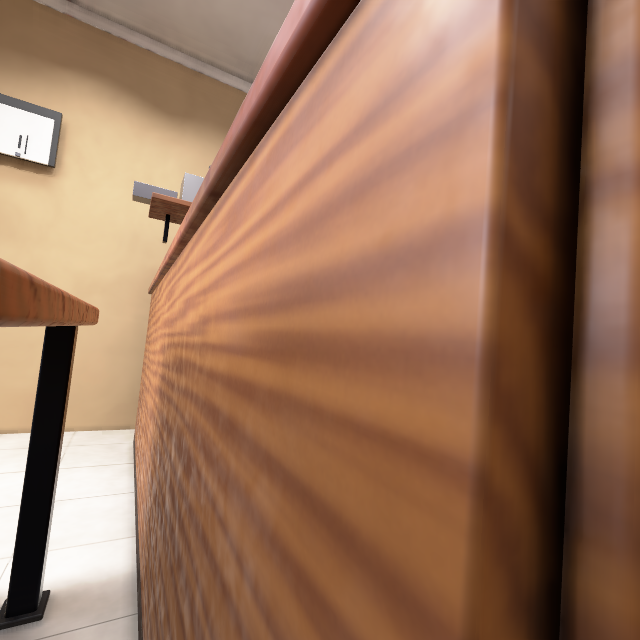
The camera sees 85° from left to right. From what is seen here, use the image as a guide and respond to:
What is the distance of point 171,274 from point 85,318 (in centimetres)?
42.3

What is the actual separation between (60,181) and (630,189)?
2.805 m

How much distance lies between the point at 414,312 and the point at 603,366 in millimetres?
59

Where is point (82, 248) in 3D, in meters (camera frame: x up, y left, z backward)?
(0.457, 1.519, -2.214)

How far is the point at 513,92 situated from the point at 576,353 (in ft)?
0.281

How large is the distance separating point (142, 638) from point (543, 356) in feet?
3.239

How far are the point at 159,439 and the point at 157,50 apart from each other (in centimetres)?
279.5

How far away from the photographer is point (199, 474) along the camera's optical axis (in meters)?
0.422

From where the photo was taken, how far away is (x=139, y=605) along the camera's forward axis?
0.829 m

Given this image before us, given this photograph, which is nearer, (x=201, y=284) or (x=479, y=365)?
(x=479, y=365)

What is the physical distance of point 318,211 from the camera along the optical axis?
0.214 m

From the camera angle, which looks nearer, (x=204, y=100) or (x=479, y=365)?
(x=479, y=365)

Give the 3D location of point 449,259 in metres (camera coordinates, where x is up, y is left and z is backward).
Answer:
(0.021, -0.045, -0.120)

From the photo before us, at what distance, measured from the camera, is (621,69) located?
0.107 m

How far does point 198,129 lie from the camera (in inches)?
101.03

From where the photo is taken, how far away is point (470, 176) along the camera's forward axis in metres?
0.116

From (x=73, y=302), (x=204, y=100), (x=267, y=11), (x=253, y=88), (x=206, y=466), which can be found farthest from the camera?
(x=204, y=100)

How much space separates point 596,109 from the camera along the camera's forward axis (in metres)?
0.112

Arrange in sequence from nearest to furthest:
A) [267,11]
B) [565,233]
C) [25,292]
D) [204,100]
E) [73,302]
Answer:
[565,233], [25,292], [73,302], [267,11], [204,100]

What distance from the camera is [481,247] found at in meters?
0.109

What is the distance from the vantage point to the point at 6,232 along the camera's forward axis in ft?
6.682

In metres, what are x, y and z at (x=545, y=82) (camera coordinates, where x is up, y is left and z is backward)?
(0.082, -0.078, -0.119)

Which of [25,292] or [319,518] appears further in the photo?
[25,292]
